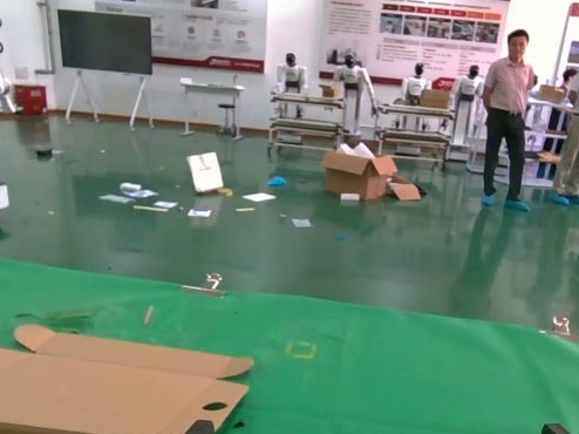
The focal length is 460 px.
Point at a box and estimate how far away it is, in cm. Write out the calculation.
Pixel: (349, 175)
Edges: (326, 173), (385, 179)
Size in the image = sqrt((385 - 326)^2 + (179 - 173)^2) = 59 px
Real size: about 57.1 cm
Distance from the camera = focal length * real size / size in the image = 460 * 57.1 / 59 = 445.2 cm
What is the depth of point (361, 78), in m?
5.988
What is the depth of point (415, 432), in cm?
50.0
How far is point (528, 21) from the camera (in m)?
5.588
